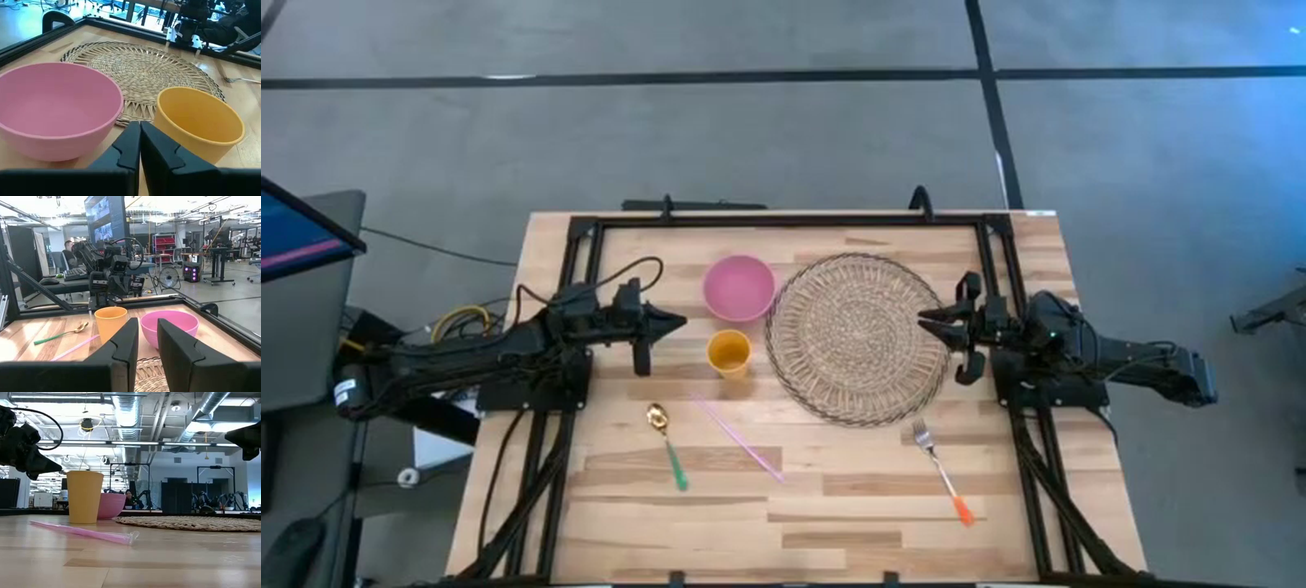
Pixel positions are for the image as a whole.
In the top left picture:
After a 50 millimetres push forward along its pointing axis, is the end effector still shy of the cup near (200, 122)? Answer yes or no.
yes
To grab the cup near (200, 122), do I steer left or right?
right
